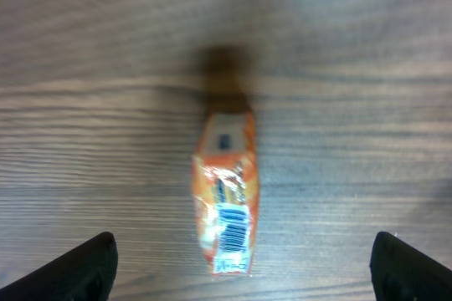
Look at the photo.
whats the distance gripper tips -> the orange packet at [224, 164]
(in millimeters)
34

